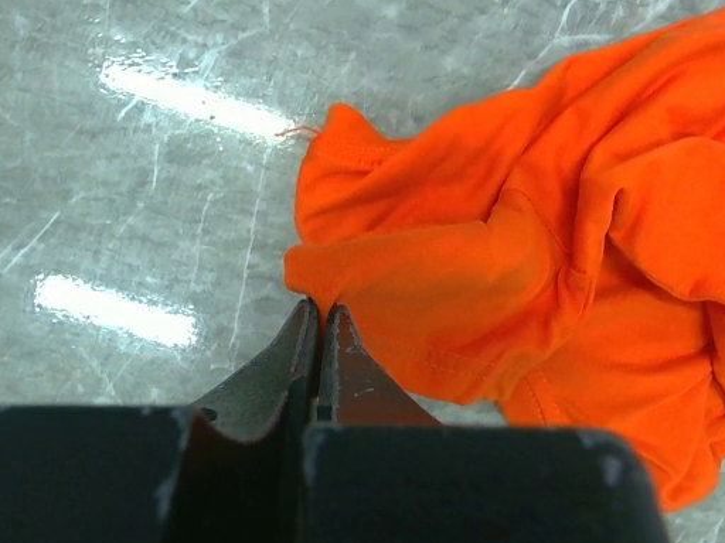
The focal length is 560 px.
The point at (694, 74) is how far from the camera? Roughly 245 millimeters
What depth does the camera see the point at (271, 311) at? Roughly 260 millimeters
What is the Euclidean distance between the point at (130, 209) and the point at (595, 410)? Roughly 232 millimeters
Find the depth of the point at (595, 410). Roughly 262 millimeters
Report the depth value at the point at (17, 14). Roughly 226 millimeters
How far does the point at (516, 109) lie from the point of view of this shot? Roughly 245 millimeters
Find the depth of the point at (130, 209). Roughly 244 millimeters
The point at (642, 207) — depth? Roughly 236 millimeters
